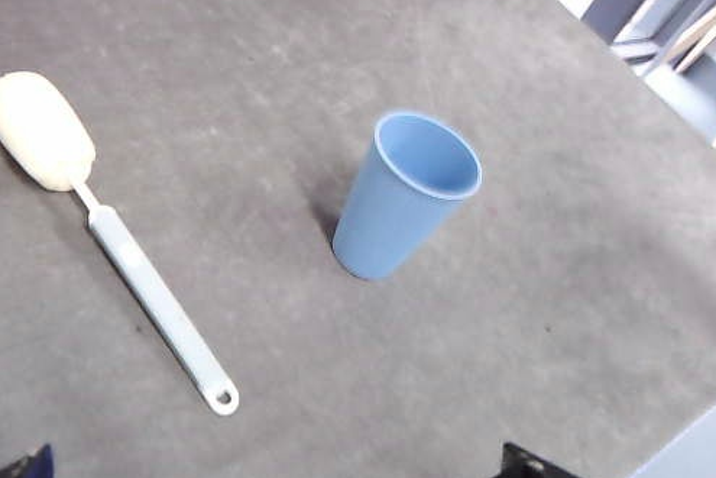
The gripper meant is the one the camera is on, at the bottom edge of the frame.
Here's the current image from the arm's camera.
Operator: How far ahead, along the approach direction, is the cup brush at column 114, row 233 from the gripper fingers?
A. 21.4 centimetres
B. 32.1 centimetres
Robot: B. 32.1 centimetres
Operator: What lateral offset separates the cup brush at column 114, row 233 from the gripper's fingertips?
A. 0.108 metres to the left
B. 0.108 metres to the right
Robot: A. 0.108 metres to the left
